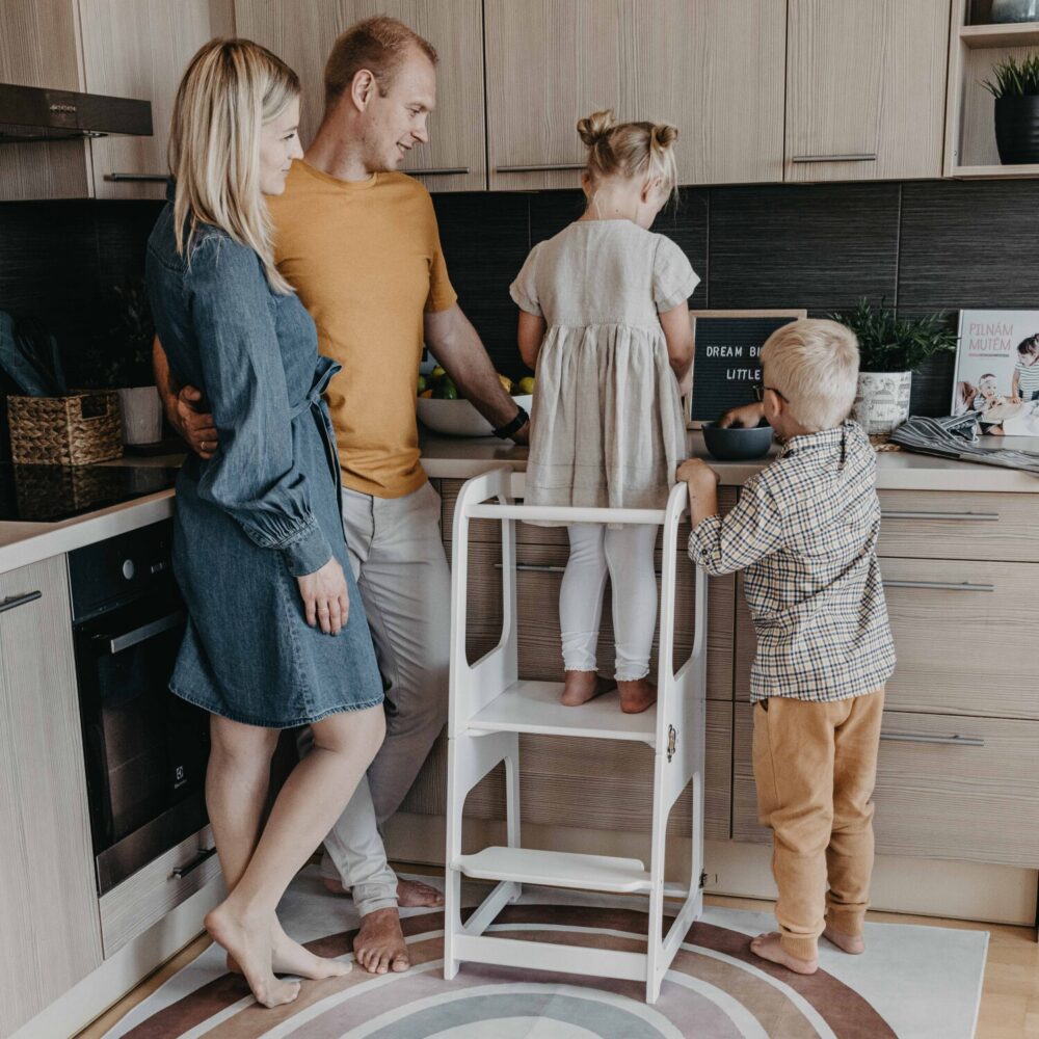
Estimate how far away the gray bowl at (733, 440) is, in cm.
229.9
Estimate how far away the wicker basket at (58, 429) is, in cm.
251.8
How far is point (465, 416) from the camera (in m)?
2.611
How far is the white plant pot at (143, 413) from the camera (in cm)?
263.1
